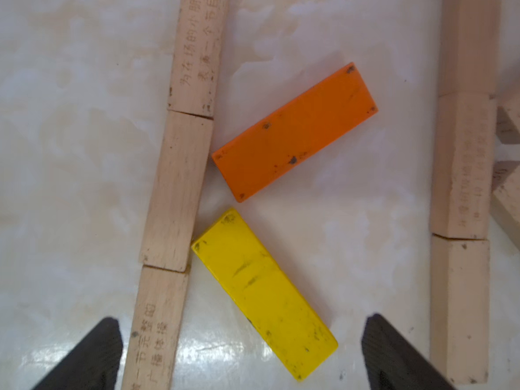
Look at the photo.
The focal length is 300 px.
(1) If the robot picked up the orange block at (x=335, y=104) and carried it over to the yellow block at (x=229, y=249), would it move up or down in the image?
A: down
B: up
Solution: A
(2) Left or right: which way does the yellow block at (x=229, y=249) travel to reach the orange block at (x=335, y=104) in this shot?
A: right
B: left
Solution: A
(3) I'm curious, is the yellow block at (x=229, y=249) narrower than 2 inches?
A: No
B: Yes
Solution: B
(4) Is the orange block at (x=335, y=104) under 0.6 inches across?
A: No
B: Yes
Solution: A
